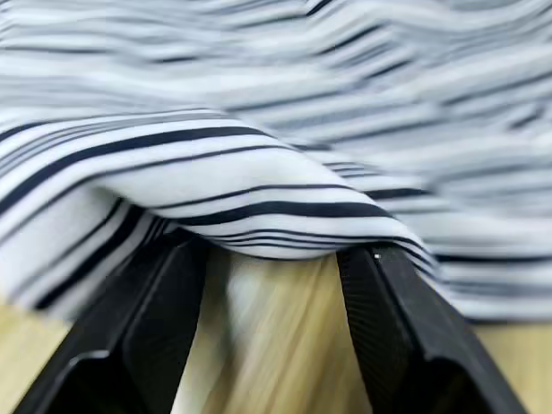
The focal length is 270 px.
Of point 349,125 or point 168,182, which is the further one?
point 349,125

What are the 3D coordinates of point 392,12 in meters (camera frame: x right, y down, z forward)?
(0.060, -0.099, 0.143)

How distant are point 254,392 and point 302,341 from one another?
0.02 metres

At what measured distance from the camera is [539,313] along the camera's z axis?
0.09 meters

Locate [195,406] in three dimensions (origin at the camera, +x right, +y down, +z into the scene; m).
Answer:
(-0.024, 0.061, 0.081)

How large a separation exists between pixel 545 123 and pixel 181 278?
159 mm

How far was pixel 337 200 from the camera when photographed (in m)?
0.07

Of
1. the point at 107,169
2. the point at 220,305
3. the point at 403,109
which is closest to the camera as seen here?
the point at 107,169

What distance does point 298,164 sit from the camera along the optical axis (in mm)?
74

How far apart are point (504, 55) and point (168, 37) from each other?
0.548ft

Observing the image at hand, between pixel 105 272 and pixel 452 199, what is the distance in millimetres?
113

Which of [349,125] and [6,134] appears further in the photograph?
[349,125]

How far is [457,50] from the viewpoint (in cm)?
13.6

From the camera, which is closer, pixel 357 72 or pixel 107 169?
pixel 107 169

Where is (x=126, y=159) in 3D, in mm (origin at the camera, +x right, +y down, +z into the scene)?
(-37, -12, 69)

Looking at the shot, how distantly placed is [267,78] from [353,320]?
110mm

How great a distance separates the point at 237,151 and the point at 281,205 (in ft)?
0.06

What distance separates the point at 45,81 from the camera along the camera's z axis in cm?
12.7

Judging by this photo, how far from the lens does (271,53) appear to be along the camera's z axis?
0.456ft

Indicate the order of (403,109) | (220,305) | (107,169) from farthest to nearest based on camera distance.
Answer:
(403,109) > (220,305) > (107,169)

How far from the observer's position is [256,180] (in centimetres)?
7.6

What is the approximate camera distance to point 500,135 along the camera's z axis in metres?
0.12

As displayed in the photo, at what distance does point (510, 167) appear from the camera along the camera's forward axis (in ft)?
0.36
